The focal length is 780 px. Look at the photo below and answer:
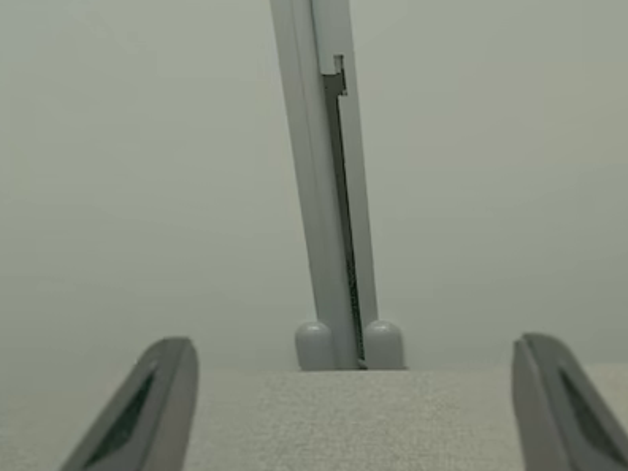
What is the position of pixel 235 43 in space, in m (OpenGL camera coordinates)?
(-0.072, 0.173, -0.722)

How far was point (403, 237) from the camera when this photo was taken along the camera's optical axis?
0.75m

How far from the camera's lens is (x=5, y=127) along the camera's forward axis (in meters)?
0.79

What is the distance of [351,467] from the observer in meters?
0.35

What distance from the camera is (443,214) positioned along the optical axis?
0.73m

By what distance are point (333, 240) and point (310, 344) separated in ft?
0.37

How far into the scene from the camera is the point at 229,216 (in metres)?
0.78

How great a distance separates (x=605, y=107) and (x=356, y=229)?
9.83 inches

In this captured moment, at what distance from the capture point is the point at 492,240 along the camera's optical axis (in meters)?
0.73

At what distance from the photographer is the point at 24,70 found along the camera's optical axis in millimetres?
768

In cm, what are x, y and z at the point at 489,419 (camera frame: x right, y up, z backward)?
(8.8, -9.3, -38.4)

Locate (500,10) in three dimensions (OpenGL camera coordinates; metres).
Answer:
(0.157, 0.190, -0.667)

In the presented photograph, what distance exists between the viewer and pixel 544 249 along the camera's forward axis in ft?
2.37

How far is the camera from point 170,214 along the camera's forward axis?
0.79 m
